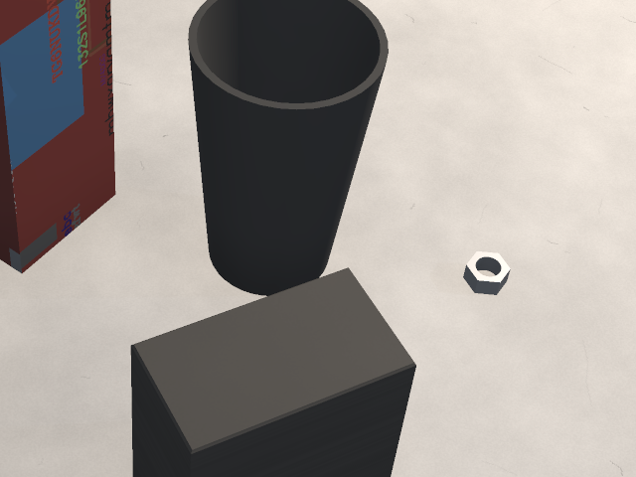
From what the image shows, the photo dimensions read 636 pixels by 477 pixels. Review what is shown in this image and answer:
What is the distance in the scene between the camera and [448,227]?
61.8 centimetres

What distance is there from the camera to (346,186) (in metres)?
0.550

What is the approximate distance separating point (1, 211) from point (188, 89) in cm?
13.4

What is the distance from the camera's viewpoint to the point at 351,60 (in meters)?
0.546

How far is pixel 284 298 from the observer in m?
0.474

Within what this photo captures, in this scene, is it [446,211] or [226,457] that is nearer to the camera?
[226,457]

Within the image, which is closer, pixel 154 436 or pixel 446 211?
pixel 154 436

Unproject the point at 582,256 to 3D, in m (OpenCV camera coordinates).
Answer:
(0.113, 0.008, 0.613)

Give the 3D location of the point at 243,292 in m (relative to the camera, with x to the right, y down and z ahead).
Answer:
(-0.030, 0.022, 0.584)

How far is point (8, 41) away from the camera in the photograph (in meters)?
0.493

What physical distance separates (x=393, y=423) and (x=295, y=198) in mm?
98

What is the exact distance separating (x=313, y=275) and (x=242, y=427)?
154 mm

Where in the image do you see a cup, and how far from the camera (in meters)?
(280, 147), 0.508 meters

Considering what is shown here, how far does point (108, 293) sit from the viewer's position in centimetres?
57.7

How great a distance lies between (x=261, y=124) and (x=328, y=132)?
24 mm

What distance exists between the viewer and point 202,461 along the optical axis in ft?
1.435

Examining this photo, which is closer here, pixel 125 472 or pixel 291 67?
pixel 125 472

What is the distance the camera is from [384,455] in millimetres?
496
